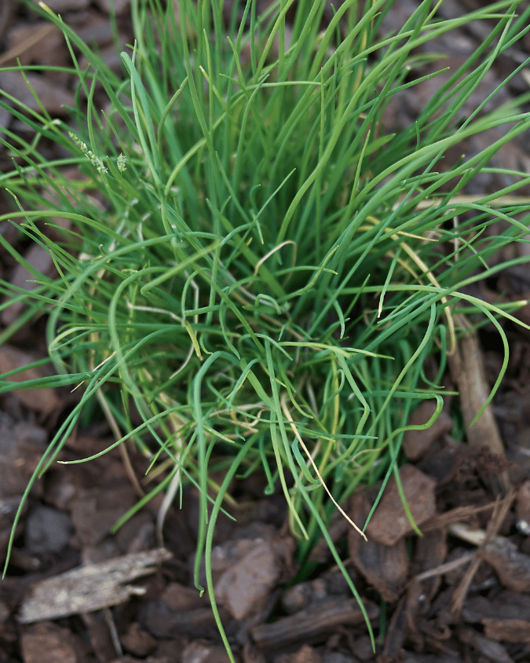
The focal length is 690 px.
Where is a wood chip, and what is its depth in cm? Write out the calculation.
Pixel: (89, 587)
Endpoints: (17, 616), (171, 556)
Size in pixels = sqrt((171 - 17)^2 + (616 - 556)^2) = 165 px
Actual size ≈ 7.2 cm
Depth = focal length * actual size / size in pixels = 690 * 7.2 / 165 = 30.1 cm
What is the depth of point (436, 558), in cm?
29.3
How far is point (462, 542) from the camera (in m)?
0.30
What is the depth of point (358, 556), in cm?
29.0
